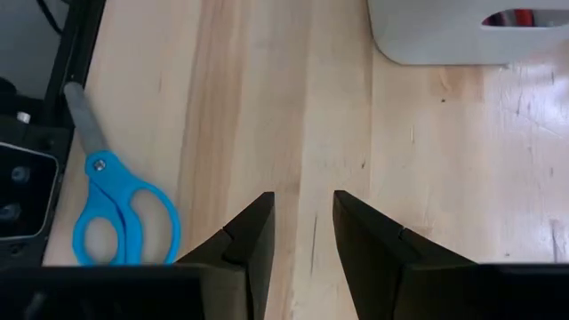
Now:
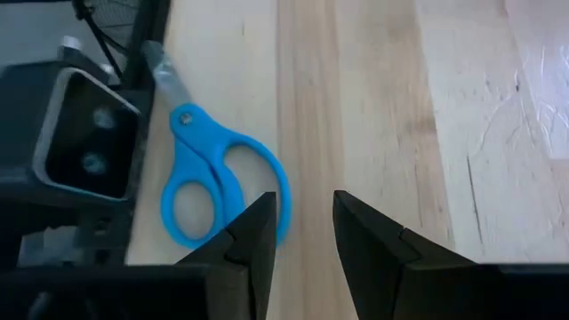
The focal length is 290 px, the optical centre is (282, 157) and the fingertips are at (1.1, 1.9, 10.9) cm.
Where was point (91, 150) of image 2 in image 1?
[7, 203]
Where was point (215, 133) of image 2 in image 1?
[124, 180]
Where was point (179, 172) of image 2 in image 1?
[90, 210]
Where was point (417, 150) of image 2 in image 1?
[282, 206]
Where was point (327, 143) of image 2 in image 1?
[216, 196]
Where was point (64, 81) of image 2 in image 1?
out of view
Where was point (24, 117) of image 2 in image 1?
out of view
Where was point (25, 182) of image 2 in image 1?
out of view
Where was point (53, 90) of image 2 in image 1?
out of view
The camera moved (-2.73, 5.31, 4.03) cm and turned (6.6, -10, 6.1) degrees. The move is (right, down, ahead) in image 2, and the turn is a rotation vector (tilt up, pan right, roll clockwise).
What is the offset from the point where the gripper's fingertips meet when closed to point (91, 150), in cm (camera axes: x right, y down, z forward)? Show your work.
In image 1: (7, 203)
Lens distortion: small
With the camera's turn undone = (7, 203) rotated by (-6.6, 10, -6.1) degrees = (91, 253)
Disparity in y = 253 - 150 = 103 px
Pixels from centre = 253 - 157 = 96 px
Depth = (focal length × move down - pixels from centre × move ahead) / disparity = (290 × 5.31 - 96 × 4.03) / 103 = (1539.9 - 386.88) / 103 = 1153.02 / 103 = 11.2 cm
Right of the camera = (x - centre x) × depth / focal length = (91 - 282) × 11.2 / 290 = -7.4 cm
Down from the camera = (y - centre y) × depth / focal length = (150 - 157) × 11.2 / 290 = -0.3 cm
Offset = (right, down, depth) - fingertips = (-7.4, -0.3, 11.2) - (1.1, 1.9, 10.9) = (-8.5, -2.2, 0.3) cm
Would the fingertips close on that exact spot? no
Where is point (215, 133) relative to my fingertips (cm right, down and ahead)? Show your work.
In image 1: (124, 180)
Lens distortion: small
With the camera's turn undone = (124, 180) rotated by (-6.6, 10, -6.1) degrees = (187, 224)
Disparity in y = 224 - 133 = 91 px
Pixels from centre = 224 - 157 = 67 px
Depth = (focal length × move down - pixels from centre × move ahead) / disparity = (290 × 5.31 - 67 × 4.03) / 91 = (1539.9 - 270.01) / 91 = 1269.89 / 91 = 14.0 cm
Right of the camera = (x - centre x) × depth / focal length = (215 - 282) × 14.0 / 290 = -3.2 cm
Down from the camera = (y - centre y) × depth / focal length = (133 - 157) × 14.0 / 290 = -1.2 cm
Offset = (right, down, depth) - fingertips = (-3.2, -1.2, 14.0) - (1.1, 1.9, 10.9) = (-4.3, -3.1, 3.1) cm
Would the fingertips close on that exact spot? no
